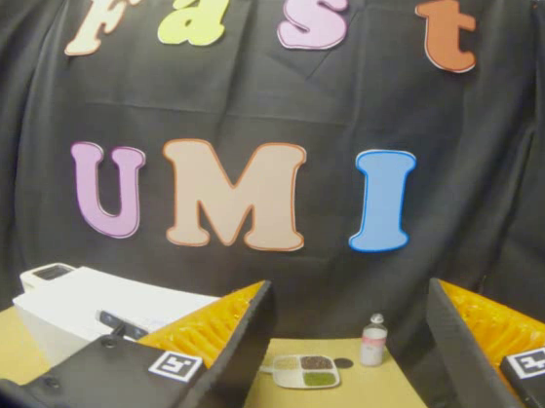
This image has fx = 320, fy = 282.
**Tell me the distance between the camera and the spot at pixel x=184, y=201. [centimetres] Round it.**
84 cm

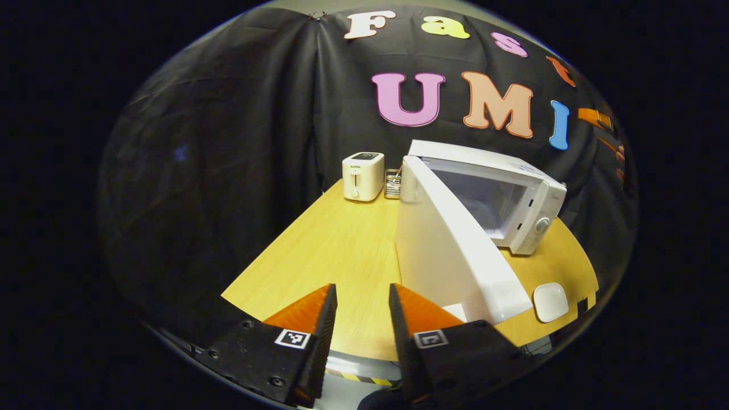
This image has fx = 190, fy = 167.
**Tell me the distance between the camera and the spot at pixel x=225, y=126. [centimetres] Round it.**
38 cm

